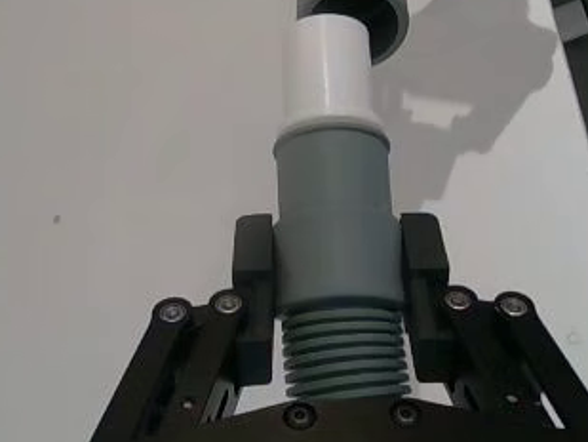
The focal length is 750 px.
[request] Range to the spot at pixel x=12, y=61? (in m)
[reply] 0.503 m
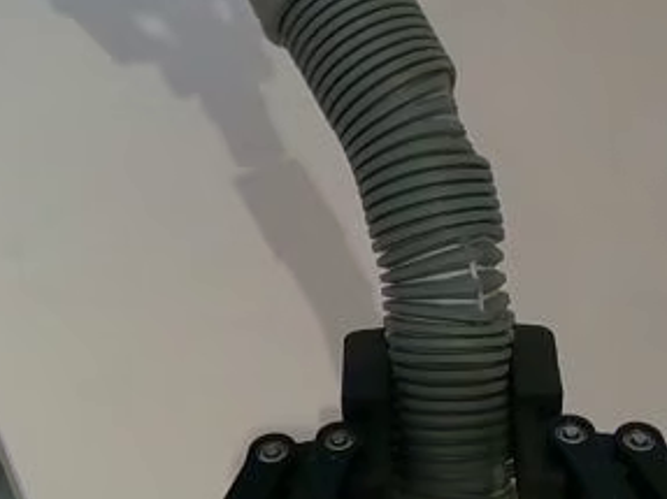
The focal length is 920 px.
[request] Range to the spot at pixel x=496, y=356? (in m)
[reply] 0.167 m
